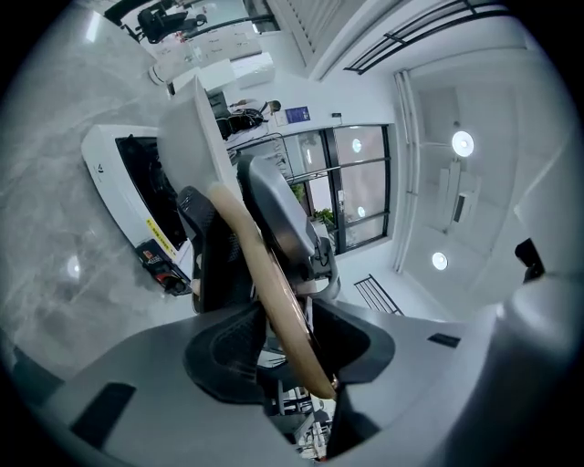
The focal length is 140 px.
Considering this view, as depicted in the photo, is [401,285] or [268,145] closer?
[268,145]

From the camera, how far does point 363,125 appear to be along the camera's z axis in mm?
2509

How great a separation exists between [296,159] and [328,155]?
2.362ft

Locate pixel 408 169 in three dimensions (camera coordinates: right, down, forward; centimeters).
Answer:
(308.3, -166.5, 272.6)

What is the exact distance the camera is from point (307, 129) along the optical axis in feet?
7.49

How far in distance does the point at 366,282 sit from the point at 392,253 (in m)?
1.41

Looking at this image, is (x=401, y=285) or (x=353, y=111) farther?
(x=401, y=285)

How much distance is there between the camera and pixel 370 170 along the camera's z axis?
3076mm

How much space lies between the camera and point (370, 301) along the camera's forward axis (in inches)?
146.29

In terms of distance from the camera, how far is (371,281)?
167.40 inches

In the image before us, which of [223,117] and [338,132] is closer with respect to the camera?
[223,117]

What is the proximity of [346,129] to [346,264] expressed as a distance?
3.61 meters

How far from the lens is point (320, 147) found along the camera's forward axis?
2.66 meters

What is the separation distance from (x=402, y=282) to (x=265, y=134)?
581.4 cm

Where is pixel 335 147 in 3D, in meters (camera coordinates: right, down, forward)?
(1.006, -1.878, 2.641)

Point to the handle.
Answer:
(273,293)

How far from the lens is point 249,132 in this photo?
6.911 ft

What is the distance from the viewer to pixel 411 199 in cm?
295.0
